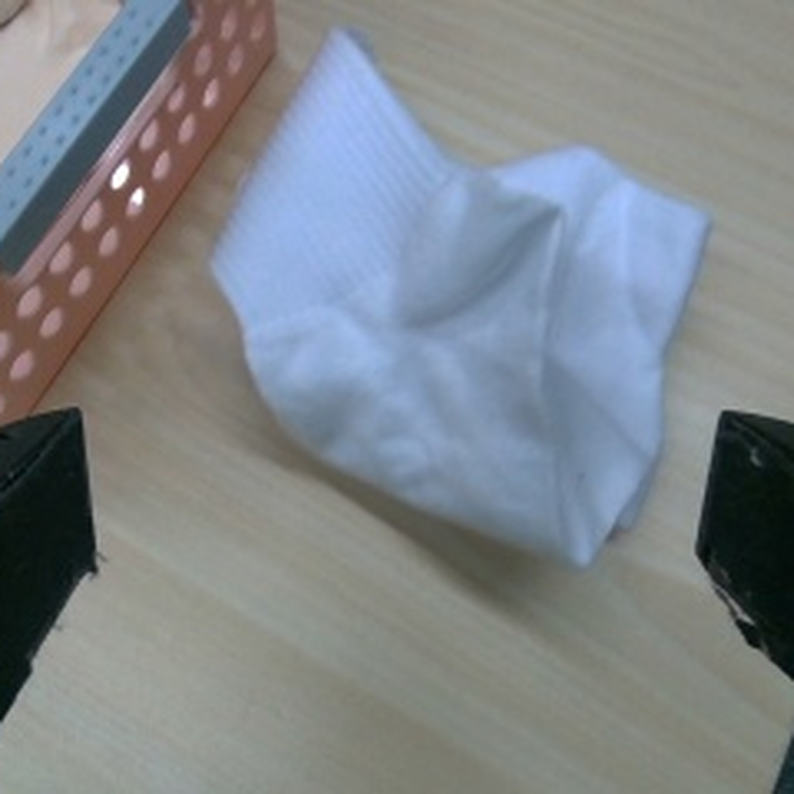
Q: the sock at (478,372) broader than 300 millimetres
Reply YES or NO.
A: NO.
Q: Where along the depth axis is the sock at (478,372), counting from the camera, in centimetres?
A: Somewhere near 17.3 centimetres.
